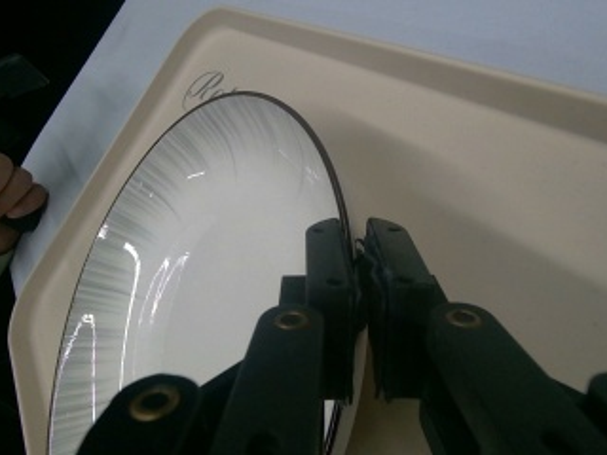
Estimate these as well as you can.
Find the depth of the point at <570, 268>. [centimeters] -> 11.2
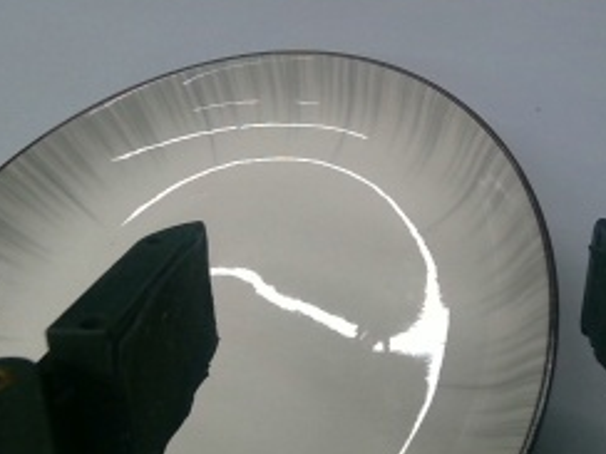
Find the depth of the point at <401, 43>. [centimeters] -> 22.0
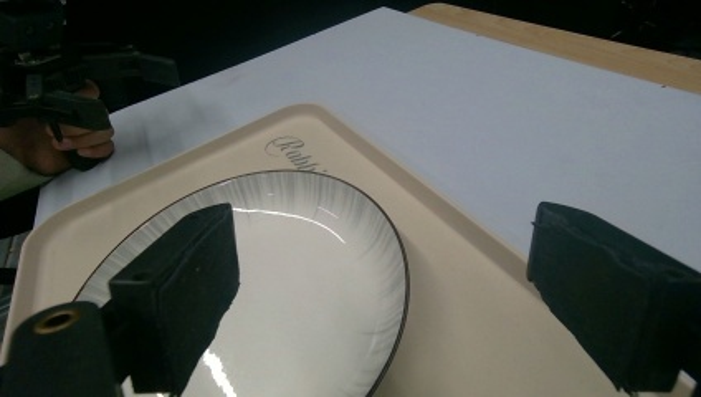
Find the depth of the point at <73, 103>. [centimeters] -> 25.8
